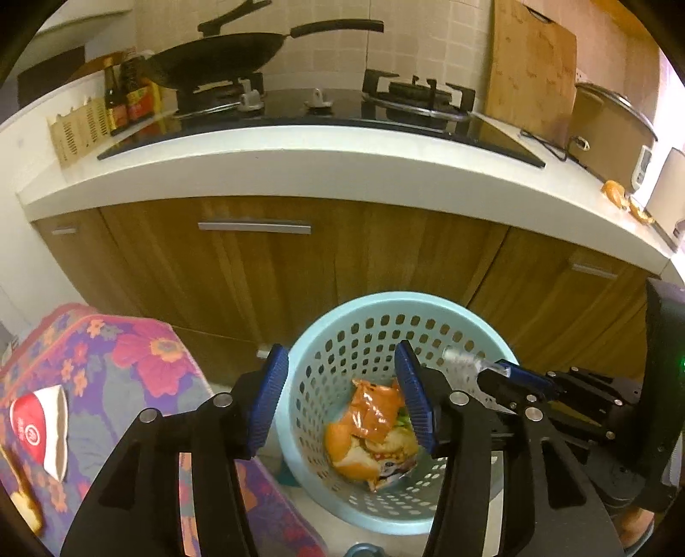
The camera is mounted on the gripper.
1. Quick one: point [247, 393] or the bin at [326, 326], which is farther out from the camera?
Probably the bin at [326, 326].
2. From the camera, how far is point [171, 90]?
Somewhere near 57.4 centimetres.
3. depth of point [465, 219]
Its depth is about 26.5 centimetres.
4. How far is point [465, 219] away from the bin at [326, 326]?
Estimated: 19.7 centimetres.
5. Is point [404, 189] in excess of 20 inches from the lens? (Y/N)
N
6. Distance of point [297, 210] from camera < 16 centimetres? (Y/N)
N
